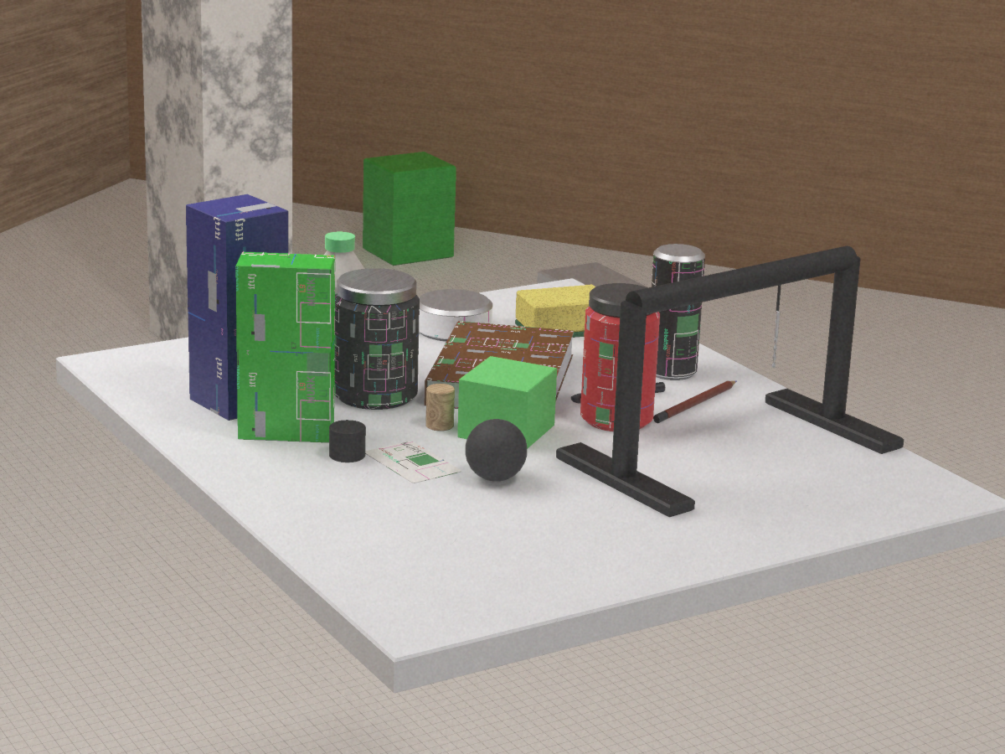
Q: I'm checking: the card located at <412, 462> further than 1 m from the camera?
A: Yes
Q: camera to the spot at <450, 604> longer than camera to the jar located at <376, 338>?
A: No
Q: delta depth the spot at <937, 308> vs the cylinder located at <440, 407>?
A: 3.06 m, approximately.
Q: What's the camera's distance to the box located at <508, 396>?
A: About 1.95 m.
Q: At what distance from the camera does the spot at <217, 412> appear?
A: 2.02 m.
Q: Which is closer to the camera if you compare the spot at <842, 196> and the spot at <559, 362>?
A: The spot at <559, 362>, it seems.
